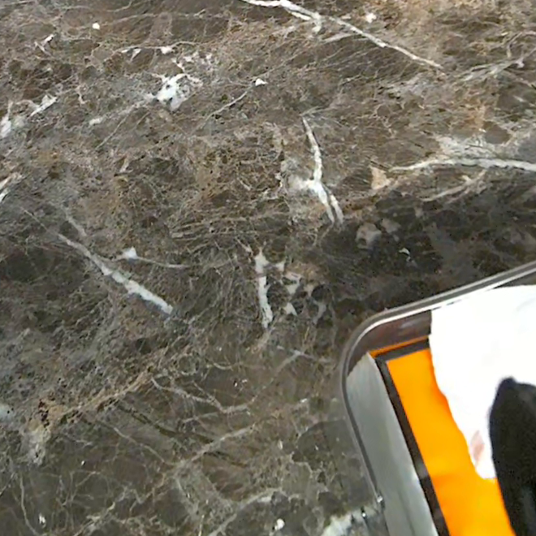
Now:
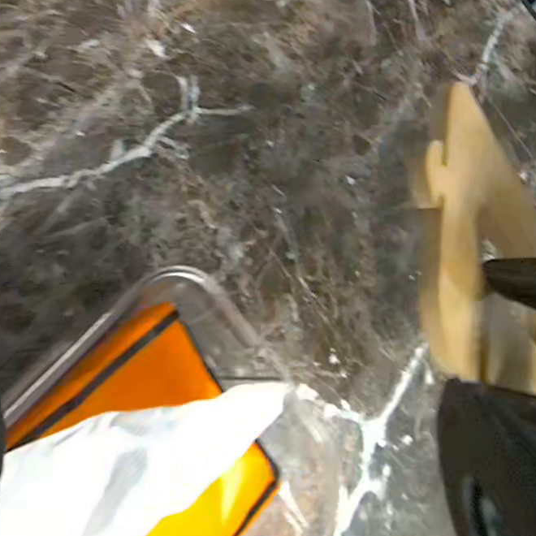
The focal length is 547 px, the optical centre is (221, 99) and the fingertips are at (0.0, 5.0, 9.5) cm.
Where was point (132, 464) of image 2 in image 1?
out of view
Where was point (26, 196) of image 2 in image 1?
[502, 171]
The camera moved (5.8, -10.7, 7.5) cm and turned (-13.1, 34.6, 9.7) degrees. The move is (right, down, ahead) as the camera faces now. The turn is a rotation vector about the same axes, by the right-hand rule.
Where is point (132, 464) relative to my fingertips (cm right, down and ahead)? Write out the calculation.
Match in image 1: out of view, so can't triangulate
Estimated depth ≈ 17.3 cm
Right of the camera ≈ -2.8 cm
Down from the camera ≈ 10.8 cm
From the fingertips = (right, down, depth) - fingertips = (-2.8, 10.8, 17.3) - (0.0, 5.0, 9.5) = (-2.8, 5.8, 7.8) cm
Between the fingers? no
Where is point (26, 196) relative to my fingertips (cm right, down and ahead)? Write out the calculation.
Match in image 1: (502, 171)
Lens distortion: small
Corrected for the turn = (502, 171) rotated by (13.1, -34.6, -9.7) degrees = (147, 25)
Shift in y = 25 - 196 = -171 px
Pixels from centre = 25 - 99 = -74 px
Depth = (focal length * move down - pixels from centre * move ahead) / shift = (547 * (-10.7) - (-74) * 7.5) / (-171) = (-5852.9 - (-555)) / (-171) = -5297.9 / (-171) = 31.0 cm
Right of the camera ≈ -11.0 cm
Down from the camera ≈ 5.2 cm
From the fingertips = (right, down, depth) - fingertips = (-11.0, 5.2, 31.0) - (0.0, 5.0, 9.5) = (-11.0, 0.2, 21.5) cm
Between the fingers? no
